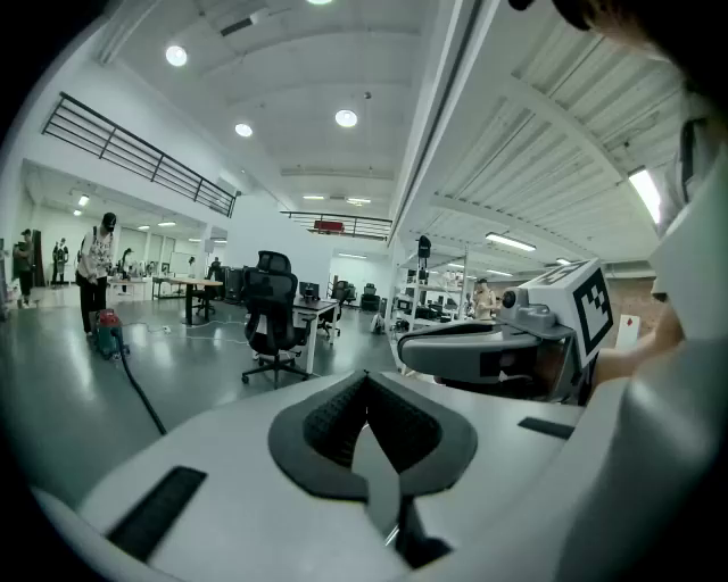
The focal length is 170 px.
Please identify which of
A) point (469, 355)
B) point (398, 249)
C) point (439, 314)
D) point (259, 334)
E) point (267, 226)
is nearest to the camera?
point (469, 355)

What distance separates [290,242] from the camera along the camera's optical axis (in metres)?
4.993

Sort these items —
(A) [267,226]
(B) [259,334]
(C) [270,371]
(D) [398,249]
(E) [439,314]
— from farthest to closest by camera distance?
(A) [267,226] → (D) [398,249] → (E) [439,314] → (C) [270,371] → (B) [259,334]

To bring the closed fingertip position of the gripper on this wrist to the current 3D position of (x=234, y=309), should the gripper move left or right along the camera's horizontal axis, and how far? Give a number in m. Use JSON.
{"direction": "left", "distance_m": 3.324}

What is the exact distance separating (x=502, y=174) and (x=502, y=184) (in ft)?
0.730

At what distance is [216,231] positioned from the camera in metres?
5.005

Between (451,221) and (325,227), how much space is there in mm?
4968

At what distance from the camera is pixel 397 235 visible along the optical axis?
4.033 m

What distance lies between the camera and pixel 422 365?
0.114 meters

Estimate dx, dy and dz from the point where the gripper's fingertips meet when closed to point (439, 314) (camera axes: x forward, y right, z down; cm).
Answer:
(214.7, 104.8, 31.7)

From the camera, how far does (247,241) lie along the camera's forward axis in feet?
16.509

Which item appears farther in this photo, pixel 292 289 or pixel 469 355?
pixel 292 289

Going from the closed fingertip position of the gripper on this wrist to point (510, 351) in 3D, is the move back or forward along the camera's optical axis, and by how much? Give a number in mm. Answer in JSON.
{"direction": "back", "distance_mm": 19}

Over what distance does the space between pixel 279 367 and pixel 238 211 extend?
629.1 cm

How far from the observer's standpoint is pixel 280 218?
16.629 feet

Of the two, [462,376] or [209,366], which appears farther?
[209,366]

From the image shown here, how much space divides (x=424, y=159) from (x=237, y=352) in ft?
10.985

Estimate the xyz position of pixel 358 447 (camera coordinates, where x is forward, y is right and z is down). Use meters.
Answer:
(0.916, -0.031, 1.084)

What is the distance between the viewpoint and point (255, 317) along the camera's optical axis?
1.359 meters

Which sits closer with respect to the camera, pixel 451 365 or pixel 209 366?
pixel 451 365

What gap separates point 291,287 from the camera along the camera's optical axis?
1.306 metres

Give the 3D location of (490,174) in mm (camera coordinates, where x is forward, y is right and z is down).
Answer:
(1694, 1657, -1479)

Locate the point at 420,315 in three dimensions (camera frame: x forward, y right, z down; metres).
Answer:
(2.175, 0.744, 0.365)

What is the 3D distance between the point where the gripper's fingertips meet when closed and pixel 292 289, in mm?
1330

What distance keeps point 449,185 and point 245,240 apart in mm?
6005

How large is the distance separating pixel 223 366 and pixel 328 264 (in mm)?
3878

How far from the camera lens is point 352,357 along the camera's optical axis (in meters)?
2.454
